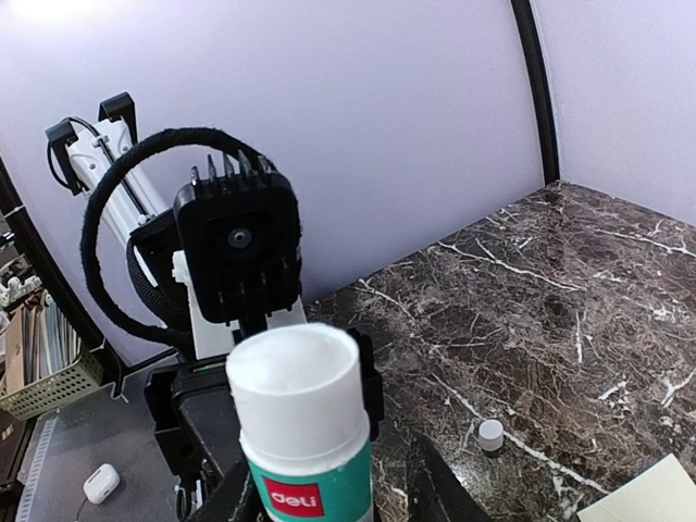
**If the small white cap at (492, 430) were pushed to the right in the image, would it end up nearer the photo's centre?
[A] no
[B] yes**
A

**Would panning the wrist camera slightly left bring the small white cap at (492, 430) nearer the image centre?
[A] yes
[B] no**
B

